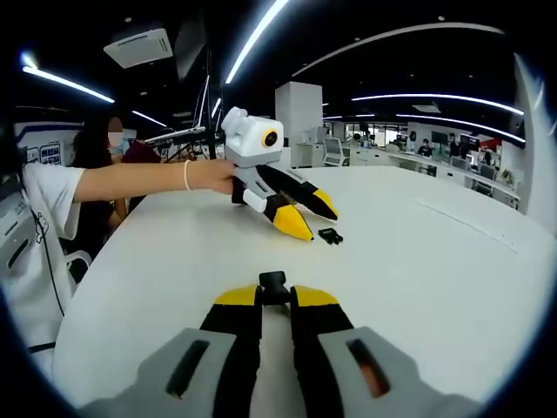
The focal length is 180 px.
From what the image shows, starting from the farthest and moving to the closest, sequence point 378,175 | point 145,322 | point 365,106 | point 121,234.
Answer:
1. point 365,106
2. point 378,175
3. point 121,234
4. point 145,322

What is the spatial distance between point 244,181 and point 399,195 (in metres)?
0.374

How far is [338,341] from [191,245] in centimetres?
20.2

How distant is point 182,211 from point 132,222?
10.3 cm

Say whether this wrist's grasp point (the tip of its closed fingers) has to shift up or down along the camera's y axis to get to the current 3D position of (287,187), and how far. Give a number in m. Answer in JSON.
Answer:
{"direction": "up", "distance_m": 0.084}

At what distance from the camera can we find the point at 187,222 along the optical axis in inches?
10.48

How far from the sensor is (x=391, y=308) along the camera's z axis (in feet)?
0.360

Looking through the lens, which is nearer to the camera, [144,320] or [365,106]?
[144,320]

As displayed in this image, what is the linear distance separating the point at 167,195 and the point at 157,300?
35.3 cm

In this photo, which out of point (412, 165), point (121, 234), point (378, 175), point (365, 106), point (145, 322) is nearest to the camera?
point (145, 322)

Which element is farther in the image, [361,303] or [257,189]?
[257,189]

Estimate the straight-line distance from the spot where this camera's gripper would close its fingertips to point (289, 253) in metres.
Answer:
0.064

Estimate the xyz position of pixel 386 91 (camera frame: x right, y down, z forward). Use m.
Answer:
(3.004, -3.230, 3.629)

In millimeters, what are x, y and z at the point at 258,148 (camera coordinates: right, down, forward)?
(-26, -80, 236)

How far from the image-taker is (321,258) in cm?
18.0

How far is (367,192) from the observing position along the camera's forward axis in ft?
1.318

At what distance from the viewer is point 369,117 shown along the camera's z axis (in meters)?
4.823

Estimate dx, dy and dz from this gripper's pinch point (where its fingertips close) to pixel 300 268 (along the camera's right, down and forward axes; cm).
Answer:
(1.0, 0.3, 4.0)

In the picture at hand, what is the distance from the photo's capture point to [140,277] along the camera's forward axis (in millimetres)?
142

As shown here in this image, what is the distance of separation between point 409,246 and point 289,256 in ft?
0.502

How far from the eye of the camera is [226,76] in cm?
355.1

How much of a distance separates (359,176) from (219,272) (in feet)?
1.853

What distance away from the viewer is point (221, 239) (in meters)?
0.223

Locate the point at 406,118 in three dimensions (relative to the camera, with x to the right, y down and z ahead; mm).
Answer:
(3918, -2711, 4065)

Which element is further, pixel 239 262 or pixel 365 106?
pixel 365 106

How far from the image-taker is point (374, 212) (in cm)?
28.4

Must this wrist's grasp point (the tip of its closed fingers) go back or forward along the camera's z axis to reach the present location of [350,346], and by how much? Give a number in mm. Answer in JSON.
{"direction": "back", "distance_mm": 73}
